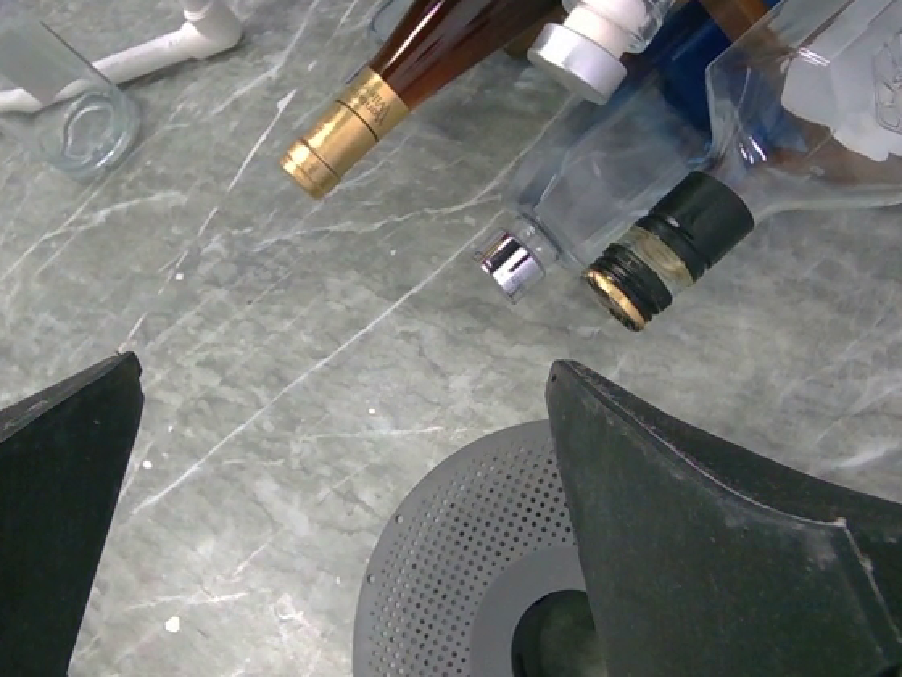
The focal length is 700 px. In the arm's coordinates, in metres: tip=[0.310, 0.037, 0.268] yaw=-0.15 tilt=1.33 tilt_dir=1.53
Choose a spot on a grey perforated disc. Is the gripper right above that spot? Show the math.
Grey perforated disc: at (475, 555)
Where the gripper would land: (533, 499)
Offset right in the image ≈ -0.027 m
Offset up in the image ≈ -0.022 m
Image right, in the arm's axes = (cos(yaw), sin(yaw)) = (cos(-0.15), sin(-0.15)) = (0.989, -0.149)
Image up, in the arm's axes = (-sin(yaw), cos(yaw)) = (0.149, 0.989)
Move = offset right * image right + offset up * image up = -0.027 * (0.989, -0.149) + (-0.022) * (0.149, 0.989) = (-0.030, -0.018) m
Goal = tip + move = (0.310, 0.037) + (-0.030, -0.018) = (0.280, 0.019) m
Length of the move = sqrt((-0.030)^2 + (-0.018)^2) = 0.035 m
Lined up (within 0.02 m)? 0.035 >= 0.02, so no
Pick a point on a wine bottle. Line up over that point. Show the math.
Wine bottle: at (859, 87)
Where the gripper would land: (533, 499)
Offset right in the image ≈ 0.135 m
Offset up in the image ≈ 0.100 m
Image right, in the arm's axes = (cos(yaw), sin(yaw)) = (cos(-0.15), sin(-0.15)) = (0.989, -0.149)
Image up, in the arm's axes = (-sin(yaw), cos(yaw)) = (0.149, 0.989)
Move = offset right * image right + offset up * image up = 0.135 * (0.989, -0.149) + 0.100 * (0.149, 0.989) = (0.148, 0.079) m
Goal = tip + move = (0.310, 0.037) + (0.148, 0.079) = (0.458, 0.116) m
Length of the move = sqrt(0.148^2 + 0.079^2) = 0.168 m
Already lined up (within 0.02 m)? 0.168 >= 0.02, so no
